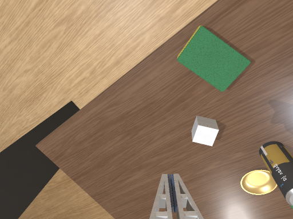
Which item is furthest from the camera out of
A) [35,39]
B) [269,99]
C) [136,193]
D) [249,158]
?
[35,39]

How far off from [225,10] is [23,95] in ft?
4.734

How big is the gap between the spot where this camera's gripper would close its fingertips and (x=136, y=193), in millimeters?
514

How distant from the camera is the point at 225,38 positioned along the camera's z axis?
0.346 m

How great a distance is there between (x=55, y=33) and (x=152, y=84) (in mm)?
972

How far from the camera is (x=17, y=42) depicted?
1166 mm

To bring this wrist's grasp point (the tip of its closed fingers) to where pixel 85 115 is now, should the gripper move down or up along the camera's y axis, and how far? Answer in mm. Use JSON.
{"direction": "up", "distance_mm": 26}

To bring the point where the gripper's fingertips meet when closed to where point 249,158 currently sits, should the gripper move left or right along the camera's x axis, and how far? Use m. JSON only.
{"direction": "right", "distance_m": 0.236}

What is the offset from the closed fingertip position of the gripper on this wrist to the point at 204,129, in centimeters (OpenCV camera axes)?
(10.6, 0.1, 27.7)

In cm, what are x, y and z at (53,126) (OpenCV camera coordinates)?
(-52.9, 9.7, 106.0)

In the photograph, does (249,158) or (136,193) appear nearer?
(249,158)

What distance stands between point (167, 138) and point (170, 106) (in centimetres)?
8.7

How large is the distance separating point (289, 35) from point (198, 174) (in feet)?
1.209

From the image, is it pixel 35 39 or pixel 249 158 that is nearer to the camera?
pixel 249 158

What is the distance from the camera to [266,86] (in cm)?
37.0

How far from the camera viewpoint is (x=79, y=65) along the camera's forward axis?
3.822ft

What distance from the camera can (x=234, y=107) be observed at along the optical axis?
40.0 centimetres

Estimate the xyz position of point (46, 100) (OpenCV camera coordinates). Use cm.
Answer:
(-71.9, -6.8, 132.3)

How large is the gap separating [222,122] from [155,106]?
157 millimetres

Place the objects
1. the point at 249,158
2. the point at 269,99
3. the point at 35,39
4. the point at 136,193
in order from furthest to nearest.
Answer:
the point at 35,39 > the point at 136,193 > the point at 249,158 > the point at 269,99

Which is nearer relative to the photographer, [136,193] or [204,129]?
[204,129]

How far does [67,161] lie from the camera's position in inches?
22.16

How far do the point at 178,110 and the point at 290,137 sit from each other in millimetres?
252

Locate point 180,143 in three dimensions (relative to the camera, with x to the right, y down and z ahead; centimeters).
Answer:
(8.5, 8.5, 46.4)

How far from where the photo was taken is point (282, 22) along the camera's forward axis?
1.051 feet

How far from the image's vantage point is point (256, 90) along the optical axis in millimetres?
377

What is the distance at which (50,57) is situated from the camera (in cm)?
117.5
